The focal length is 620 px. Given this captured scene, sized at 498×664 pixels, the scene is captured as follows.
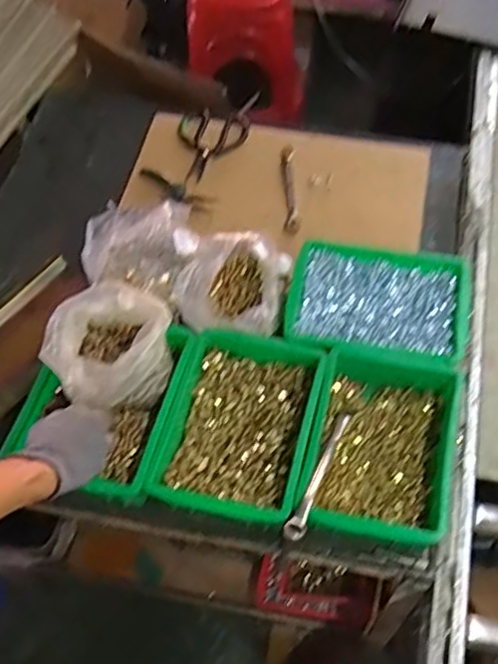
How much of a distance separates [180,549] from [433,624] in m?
0.572

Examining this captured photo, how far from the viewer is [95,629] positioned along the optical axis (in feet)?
4.536

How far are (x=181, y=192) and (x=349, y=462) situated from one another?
1.781ft

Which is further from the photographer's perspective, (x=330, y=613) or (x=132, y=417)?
(x=330, y=613)

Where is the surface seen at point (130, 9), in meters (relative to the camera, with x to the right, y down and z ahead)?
(-0.388, -1.068, 2.312)

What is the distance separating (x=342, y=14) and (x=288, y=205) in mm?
1509

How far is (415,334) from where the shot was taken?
873mm

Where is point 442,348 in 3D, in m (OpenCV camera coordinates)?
(0.266, 0.025, 0.837)

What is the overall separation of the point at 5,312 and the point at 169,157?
0.418m

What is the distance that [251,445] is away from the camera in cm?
80.6

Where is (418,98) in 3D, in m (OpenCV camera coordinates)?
(0.583, -0.781, 2.202)

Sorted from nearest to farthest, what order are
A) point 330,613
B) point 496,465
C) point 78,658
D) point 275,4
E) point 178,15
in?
point 496,465
point 330,613
point 78,658
point 275,4
point 178,15

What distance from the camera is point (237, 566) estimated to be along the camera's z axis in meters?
1.113

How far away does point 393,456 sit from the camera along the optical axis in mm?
792

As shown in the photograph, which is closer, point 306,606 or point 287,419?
point 287,419

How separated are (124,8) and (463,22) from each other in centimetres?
134.6

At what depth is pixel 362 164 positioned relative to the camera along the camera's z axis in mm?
1108

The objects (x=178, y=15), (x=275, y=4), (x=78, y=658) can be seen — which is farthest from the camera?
(x=178, y=15)

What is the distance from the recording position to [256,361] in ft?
2.842

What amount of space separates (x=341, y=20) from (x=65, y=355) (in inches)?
75.32

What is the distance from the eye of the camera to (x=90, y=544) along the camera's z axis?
3.745 ft

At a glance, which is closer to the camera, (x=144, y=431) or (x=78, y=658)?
(x=144, y=431)

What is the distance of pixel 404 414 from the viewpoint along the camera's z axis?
825 millimetres
